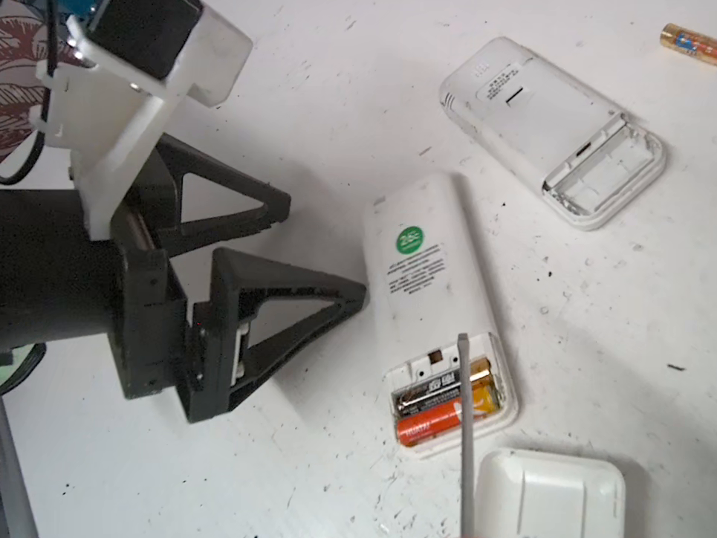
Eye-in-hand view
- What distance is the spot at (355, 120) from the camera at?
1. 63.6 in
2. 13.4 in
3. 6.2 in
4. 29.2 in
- 2.
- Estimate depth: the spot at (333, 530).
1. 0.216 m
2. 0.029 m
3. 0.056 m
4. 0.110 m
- 1.
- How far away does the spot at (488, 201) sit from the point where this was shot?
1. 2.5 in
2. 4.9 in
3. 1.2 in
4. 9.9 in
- 4.
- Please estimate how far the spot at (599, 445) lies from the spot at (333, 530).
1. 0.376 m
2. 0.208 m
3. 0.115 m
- 3.
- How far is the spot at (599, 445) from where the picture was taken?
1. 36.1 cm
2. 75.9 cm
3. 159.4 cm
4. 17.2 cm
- 4.
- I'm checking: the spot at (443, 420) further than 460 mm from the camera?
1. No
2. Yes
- 1.
